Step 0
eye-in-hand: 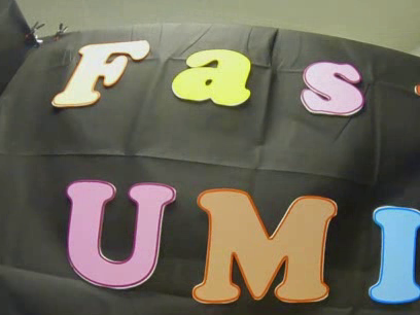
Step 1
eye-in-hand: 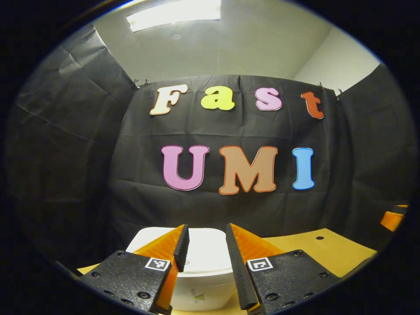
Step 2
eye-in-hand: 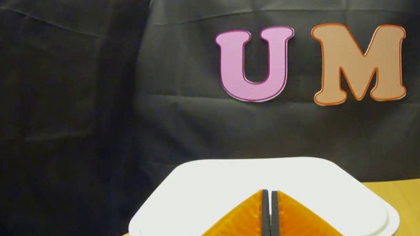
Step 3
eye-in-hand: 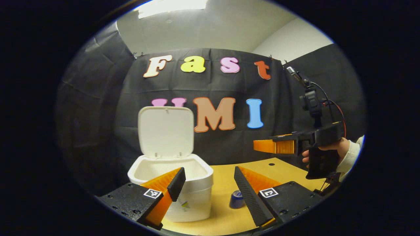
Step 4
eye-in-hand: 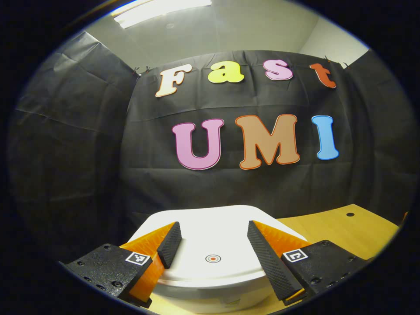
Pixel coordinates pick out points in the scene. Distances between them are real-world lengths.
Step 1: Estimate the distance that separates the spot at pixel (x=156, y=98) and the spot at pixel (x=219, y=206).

38.2 inches

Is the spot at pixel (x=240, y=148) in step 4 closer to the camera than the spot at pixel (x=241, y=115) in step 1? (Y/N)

Y

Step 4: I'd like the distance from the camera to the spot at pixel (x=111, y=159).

27.3 inches

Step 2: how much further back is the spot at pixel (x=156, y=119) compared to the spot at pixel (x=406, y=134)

18.5 inches

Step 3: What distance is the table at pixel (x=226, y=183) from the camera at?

19.6 inches

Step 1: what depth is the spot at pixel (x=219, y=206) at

28.2 inches

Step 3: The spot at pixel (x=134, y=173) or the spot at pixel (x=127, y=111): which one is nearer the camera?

The spot at pixel (x=134, y=173)

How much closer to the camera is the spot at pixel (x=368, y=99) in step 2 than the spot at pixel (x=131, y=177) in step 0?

11.0 inches

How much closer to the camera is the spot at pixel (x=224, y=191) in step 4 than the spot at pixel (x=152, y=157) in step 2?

11.9 inches

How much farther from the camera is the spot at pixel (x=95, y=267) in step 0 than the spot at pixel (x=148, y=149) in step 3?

17.1 inches

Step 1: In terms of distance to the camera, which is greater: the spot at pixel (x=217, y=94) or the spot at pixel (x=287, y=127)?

The spot at pixel (x=217, y=94)

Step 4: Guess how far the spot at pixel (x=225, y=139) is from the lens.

27.0 inches

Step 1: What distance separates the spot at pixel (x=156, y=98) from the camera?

36.6 inches

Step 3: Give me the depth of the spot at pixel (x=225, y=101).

31.5 inches

